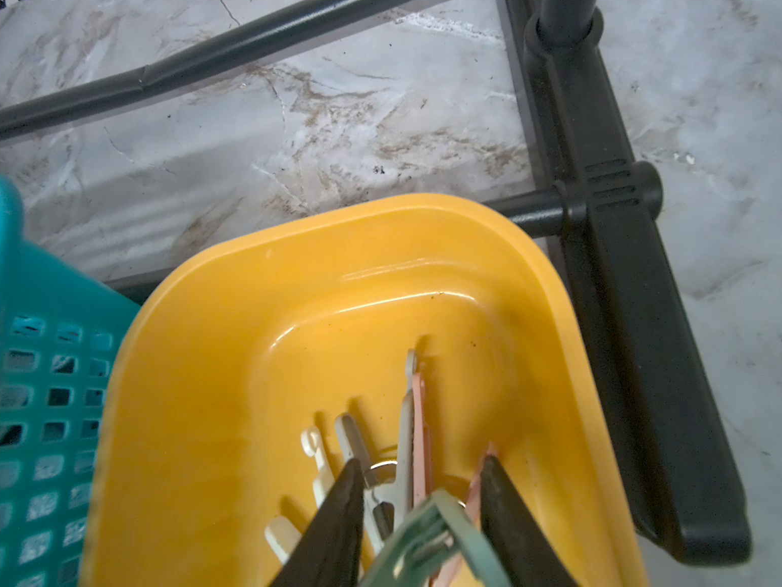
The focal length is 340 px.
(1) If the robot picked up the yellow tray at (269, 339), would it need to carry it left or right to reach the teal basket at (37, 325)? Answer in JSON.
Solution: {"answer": "left"}
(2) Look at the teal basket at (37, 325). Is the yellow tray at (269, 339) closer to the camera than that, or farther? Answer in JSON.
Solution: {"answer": "farther"}
